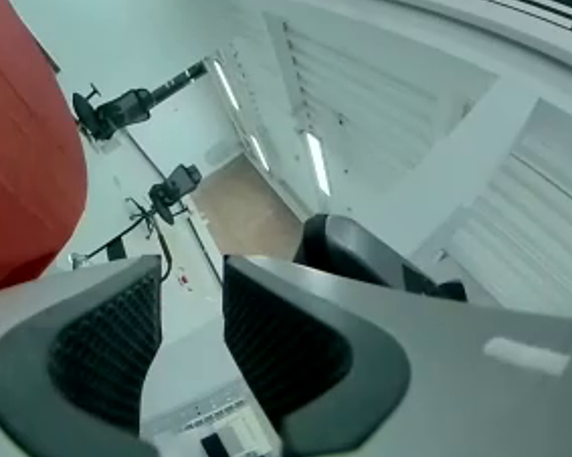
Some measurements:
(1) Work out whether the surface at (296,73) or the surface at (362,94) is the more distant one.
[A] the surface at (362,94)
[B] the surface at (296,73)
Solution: [B]
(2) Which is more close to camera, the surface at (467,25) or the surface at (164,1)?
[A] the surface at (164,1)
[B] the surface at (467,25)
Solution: [B]
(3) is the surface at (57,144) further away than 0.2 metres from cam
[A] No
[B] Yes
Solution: [B]
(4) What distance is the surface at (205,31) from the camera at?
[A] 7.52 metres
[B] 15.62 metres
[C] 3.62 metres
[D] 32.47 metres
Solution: [C]
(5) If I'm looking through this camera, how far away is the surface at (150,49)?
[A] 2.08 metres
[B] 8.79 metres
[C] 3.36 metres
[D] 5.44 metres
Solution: [C]
